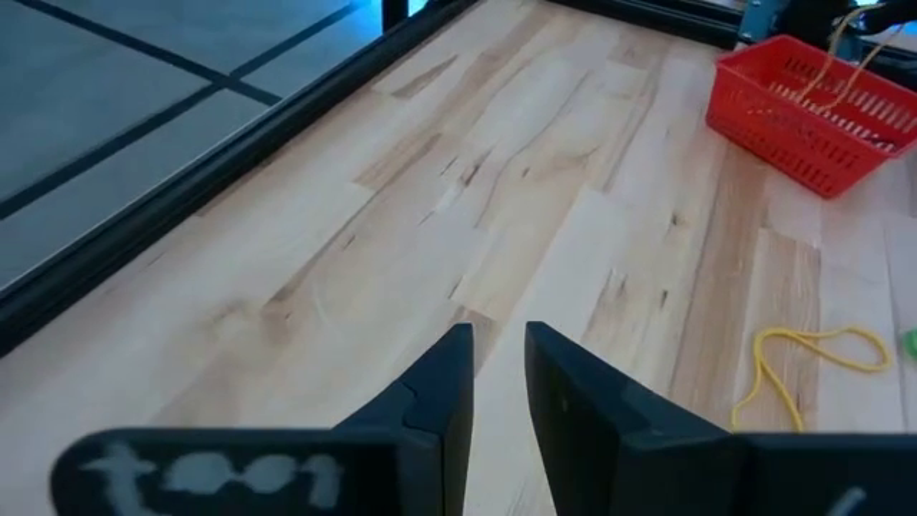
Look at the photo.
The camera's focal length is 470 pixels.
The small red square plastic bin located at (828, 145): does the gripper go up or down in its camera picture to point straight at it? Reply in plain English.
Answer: Looks like up.
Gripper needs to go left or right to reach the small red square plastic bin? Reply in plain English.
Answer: Pretty sure it's right.
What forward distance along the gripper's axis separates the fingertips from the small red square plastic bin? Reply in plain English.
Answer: About 0.263 m.
